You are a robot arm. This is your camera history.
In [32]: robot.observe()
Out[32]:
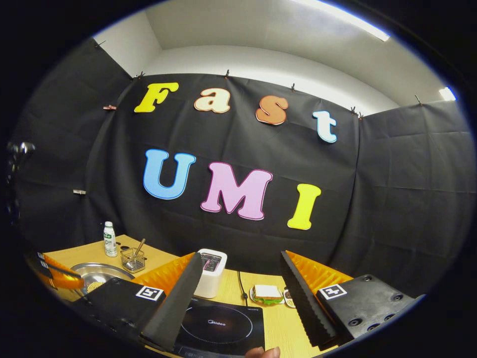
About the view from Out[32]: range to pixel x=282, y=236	89.8 centimeters
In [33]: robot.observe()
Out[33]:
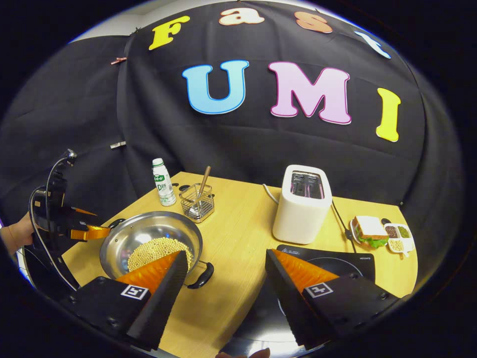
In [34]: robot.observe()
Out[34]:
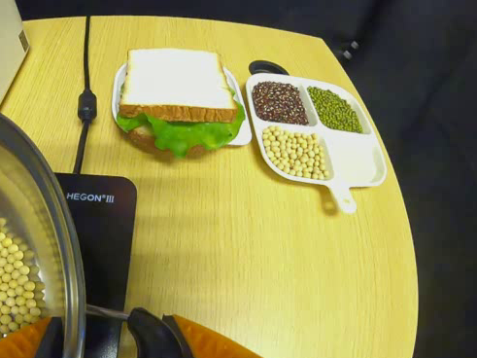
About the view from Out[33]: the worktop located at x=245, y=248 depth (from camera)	37.5 centimeters
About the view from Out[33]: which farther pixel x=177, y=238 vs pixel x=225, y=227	Pixel x=225, y=227
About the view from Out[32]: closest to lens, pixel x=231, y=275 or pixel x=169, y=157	Pixel x=231, y=275
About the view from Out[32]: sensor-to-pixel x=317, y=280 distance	7.5 centimeters
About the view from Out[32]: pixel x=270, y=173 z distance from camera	96.1 centimeters
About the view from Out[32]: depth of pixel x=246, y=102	105.4 centimeters
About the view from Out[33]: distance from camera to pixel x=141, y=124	72.0 centimeters
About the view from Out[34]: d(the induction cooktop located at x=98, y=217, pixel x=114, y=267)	4.1 centimeters
